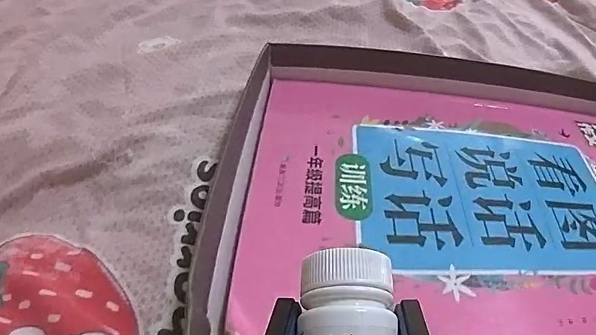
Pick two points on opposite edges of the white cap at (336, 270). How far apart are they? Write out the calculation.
Real size ≈ 2.4 cm
Endpoints: (300, 271), (392, 269)
Apparent size = √((392 − 300)² + (271 − 269)²) = 92 px
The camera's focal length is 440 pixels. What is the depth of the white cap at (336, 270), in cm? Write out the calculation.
Distance = focal length × real size / apparent size = 440 × 2.4 / 92 = 11.5 cm
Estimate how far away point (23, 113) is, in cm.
23.6
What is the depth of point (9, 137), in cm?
21.6
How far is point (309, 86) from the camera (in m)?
0.301
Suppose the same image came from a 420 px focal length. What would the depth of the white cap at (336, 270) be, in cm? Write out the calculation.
Distance = focal length × real size / apparent size = 420 × 2.4 / 92 = 11.0 cm
